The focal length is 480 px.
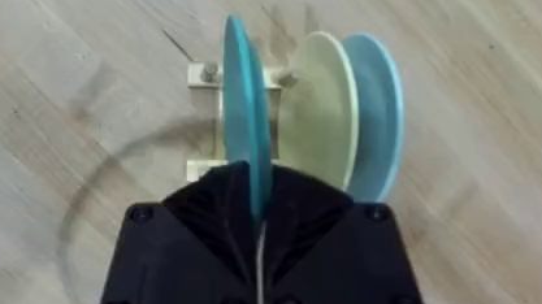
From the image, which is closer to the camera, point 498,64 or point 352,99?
point 352,99

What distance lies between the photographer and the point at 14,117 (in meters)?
0.325

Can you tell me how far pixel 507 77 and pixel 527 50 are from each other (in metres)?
0.028

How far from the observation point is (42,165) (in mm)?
330

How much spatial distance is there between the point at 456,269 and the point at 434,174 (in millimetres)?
79

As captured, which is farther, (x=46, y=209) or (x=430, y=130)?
(x=430, y=130)

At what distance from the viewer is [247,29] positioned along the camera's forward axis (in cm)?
35.1

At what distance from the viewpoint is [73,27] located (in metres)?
0.329

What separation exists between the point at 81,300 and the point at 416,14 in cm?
33.1

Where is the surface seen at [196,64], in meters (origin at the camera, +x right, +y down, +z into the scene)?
(-0.054, -0.064, 0.345)

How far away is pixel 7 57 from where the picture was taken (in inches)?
12.69

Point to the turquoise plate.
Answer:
[243,122]

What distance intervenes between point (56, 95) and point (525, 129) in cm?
36.5

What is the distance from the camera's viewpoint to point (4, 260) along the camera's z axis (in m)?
0.328

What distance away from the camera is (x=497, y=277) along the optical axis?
0.396m

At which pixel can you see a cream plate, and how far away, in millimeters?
[321,111], 281 millimeters

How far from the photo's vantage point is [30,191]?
0.329 meters

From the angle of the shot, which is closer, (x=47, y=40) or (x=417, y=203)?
(x=47, y=40)

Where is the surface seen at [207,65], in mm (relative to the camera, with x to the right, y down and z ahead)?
(-45, -60, 329)

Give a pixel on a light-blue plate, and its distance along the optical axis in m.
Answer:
(380,111), 0.256 m
